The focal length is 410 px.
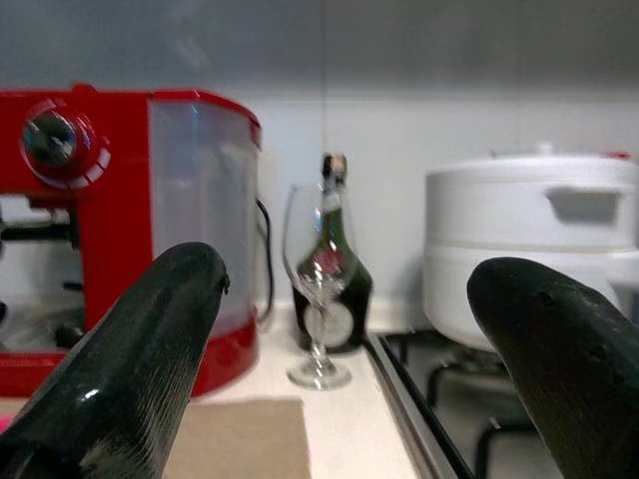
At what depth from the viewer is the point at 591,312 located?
6.7 centimetres

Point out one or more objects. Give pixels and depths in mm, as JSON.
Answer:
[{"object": "dark bottle", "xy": [354, 305], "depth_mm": 455}]

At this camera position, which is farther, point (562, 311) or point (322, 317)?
point (322, 317)

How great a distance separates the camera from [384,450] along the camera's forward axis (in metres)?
0.279

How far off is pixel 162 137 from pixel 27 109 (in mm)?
115

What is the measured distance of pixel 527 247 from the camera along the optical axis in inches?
13.08

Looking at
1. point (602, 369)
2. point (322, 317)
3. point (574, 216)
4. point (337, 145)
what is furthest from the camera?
point (337, 145)

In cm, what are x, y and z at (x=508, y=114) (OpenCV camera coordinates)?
(27.0, -17.4, 55.9)

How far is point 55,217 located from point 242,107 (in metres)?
0.247

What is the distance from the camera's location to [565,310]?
0.070 m

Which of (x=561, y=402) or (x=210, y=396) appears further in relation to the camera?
(x=210, y=396)

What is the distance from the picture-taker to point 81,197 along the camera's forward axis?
35.2cm

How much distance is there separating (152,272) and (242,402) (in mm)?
303

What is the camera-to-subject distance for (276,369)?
1.405ft

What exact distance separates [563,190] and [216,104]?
0.993 feet

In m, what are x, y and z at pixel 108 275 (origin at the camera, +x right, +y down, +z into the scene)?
(-0.185, 0.033, 0.355)

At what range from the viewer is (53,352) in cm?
36.3

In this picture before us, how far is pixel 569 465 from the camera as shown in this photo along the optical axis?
70mm
